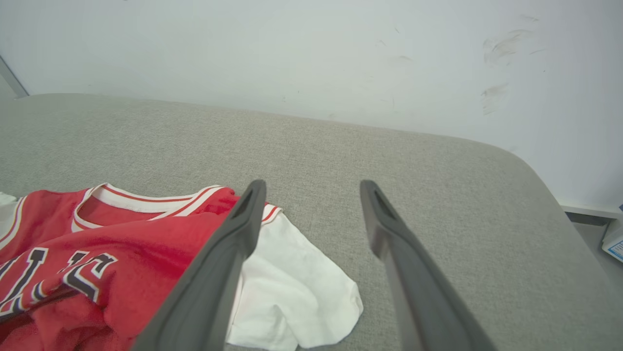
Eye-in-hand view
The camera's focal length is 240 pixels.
Find the depth of the garment @ (122,243).
[1] 2.5 centimetres
[2] 9.4 centimetres
[3] 4.8 centimetres
[4] 18.3 centimetres
Answer:
[4]
I need to know if the surface at (384,59) is closer than 40 centimetres to the camera.
[1] No
[2] Yes
Answer:
[1]
Which is the far one, the surface at (188,123) or the surface at (122,177)?
[1] the surface at (188,123)
[2] the surface at (122,177)
Answer:
[1]
